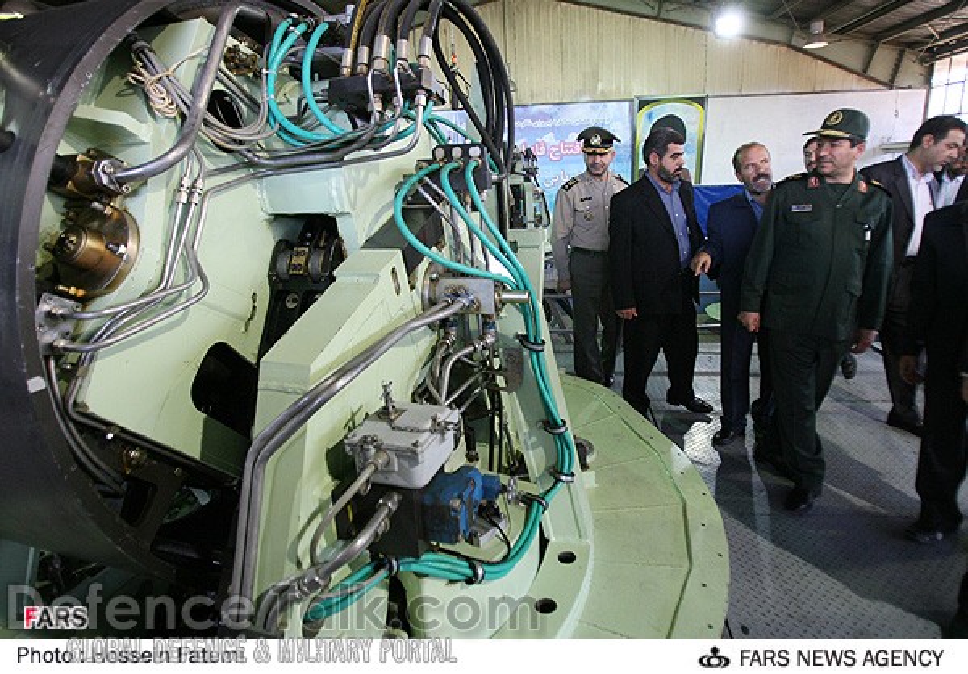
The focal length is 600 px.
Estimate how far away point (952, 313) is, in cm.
238.7
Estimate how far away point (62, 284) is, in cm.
136.3
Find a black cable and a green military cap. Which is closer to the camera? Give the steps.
Black cable: pixel (468, 105), depth ≈ 200.4 cm
Green military cap: pixel (844, 124), depth ≈ 257.0 cm
Depths: 200.4 < 257.0
Closer to the camera: black cable
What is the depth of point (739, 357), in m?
3.317
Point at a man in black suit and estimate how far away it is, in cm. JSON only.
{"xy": [942, 370], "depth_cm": 243.1}
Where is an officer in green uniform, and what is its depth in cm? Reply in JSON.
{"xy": [817, 289], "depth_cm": 263.9}
